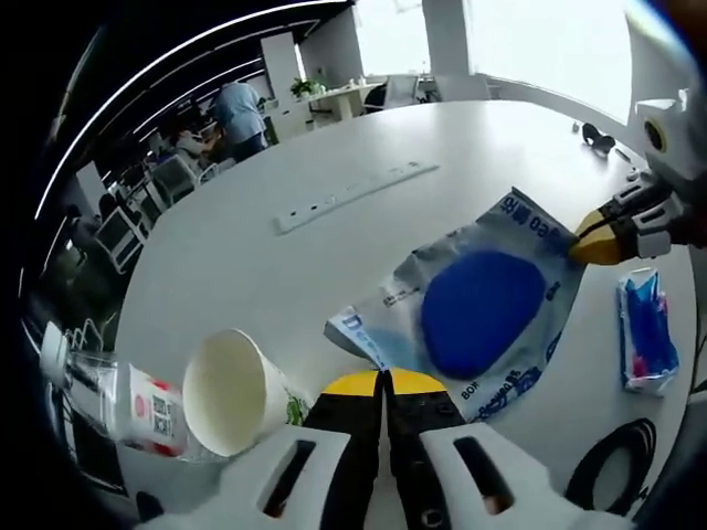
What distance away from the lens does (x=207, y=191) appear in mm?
547

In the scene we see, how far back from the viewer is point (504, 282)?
159 mm

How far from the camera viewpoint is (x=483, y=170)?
359 millimetres

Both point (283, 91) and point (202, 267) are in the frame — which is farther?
point (283, 91)

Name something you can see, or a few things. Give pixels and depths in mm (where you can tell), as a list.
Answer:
- black cable coil (614, 464)
- blue-pad packet (477, 315): 152 mm
- table (255, 276): 261 mm

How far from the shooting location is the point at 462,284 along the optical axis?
0.165m

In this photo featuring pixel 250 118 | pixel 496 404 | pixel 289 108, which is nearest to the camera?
pixel 496 404

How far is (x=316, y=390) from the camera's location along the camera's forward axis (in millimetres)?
165

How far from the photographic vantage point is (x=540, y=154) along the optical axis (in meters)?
0.409

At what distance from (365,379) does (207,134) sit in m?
3.361

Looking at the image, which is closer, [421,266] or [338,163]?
[421,266]

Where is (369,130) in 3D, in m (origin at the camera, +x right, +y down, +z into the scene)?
(-0.020, -0.412, 0.597)

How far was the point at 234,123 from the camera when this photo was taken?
64.05 inches

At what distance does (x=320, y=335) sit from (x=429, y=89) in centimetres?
289.6

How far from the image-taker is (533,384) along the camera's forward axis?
137 mm

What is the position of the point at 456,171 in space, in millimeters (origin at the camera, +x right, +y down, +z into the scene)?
(139, -173, 362)

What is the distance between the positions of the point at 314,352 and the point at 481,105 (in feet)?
3.973

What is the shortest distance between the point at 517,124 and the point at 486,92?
83.3cm
